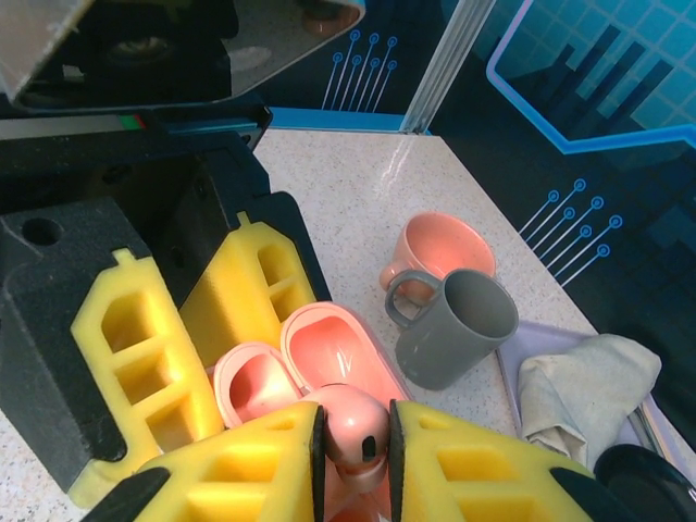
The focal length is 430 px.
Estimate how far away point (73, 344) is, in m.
0.073
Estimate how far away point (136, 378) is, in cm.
8.3
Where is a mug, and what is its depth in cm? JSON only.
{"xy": [484, 325], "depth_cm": 42.4}
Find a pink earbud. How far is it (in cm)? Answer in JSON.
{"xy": [356, 429], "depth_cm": 8.3}
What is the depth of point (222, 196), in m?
0.105
